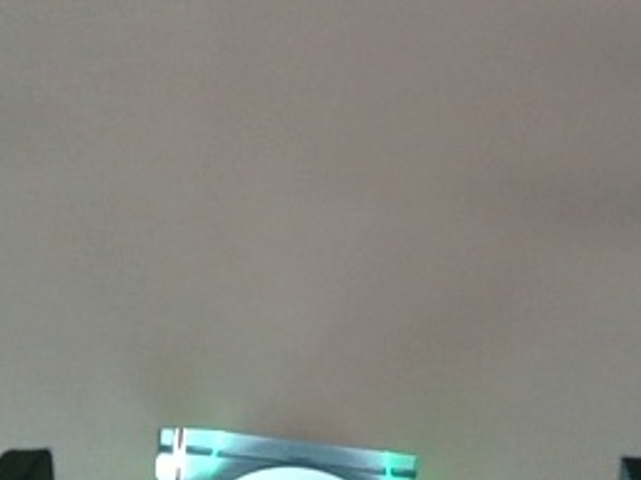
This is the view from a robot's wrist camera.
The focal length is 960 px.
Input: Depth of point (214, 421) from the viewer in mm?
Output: 738
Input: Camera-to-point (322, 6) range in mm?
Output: 579
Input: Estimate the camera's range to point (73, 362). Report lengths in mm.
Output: 721
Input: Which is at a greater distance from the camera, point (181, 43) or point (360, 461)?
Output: point (360, 461)
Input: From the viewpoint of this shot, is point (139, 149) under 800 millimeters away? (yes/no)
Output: Yes
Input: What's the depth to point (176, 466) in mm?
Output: 761
